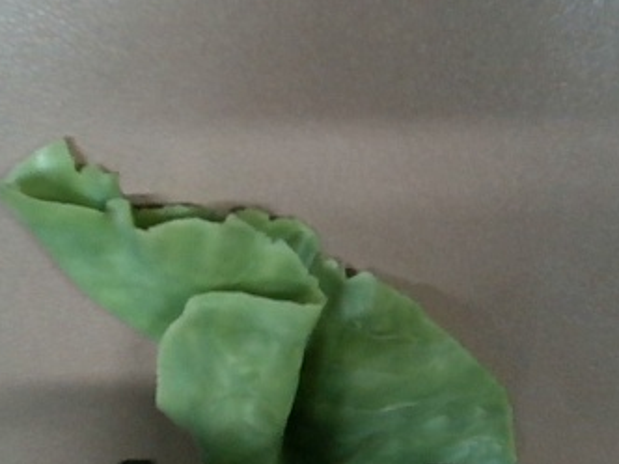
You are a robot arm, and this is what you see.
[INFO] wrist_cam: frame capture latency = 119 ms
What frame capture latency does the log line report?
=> 119 ms
What distance separates the point near (308, 388) from the camera (centimeters)?
=> Around 15 cm.
Range to the spot at (230, 341) (centimeters)?
=> Around 14 cm.
Between the point near (308, 388) and the spot at (222, 287), what's the distance (centimeters)?
=> Around 3 cm.
how far the spot at (280, 336) from the spot at (15, 82)
Use centimeters.
=> Around 7 cm.
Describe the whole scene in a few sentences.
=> A green, leafy item with folded, wavy edges lies on a plain brownish-grey surface. It fills much of the lower part of the view, and the surface above it is bare. The image is a little blurry, with soft shadows on the surface.
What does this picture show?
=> It shows a folded green leafy item, resembling lettuce or cabbage, resting on a plain brownish-grey surface.
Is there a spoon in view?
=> No, there isn't.
